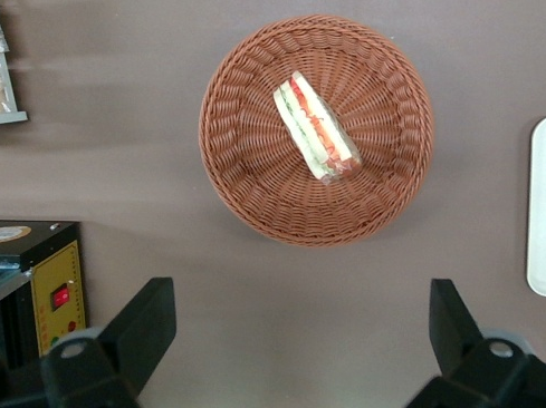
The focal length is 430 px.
the round reddish-brown basket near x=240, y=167 range from camera: 584 millimetres
lateral correction for the round reddish-brown basket: left
camera range to the sandwich: 493 millimetres
